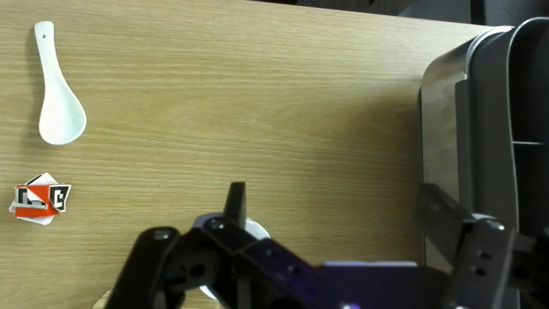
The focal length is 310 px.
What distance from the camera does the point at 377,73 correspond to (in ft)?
1.292

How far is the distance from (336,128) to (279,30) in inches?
5.37

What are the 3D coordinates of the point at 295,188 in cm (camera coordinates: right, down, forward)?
(2.5, 3.7, 36.5)

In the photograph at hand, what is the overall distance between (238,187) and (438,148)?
256 mm

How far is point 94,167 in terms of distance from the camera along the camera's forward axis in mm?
331

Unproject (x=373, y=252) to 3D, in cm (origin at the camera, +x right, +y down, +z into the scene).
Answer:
(11.8, 11.5, 37.5)

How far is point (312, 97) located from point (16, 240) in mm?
346

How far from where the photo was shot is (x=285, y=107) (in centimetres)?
37.0

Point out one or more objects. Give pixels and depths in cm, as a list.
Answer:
- white spoon [62, 107]: 32.4 cm

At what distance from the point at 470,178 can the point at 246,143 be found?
223 millimetres

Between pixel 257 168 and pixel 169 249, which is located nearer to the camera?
pixel 169 249

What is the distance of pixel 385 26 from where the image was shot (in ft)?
1.314

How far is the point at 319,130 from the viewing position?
0.375m

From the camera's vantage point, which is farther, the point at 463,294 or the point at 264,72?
the point at 264,72

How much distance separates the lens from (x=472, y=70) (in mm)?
280

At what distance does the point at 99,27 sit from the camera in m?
0.342

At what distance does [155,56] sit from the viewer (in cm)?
34.9

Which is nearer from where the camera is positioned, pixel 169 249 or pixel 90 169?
pixel 169 249
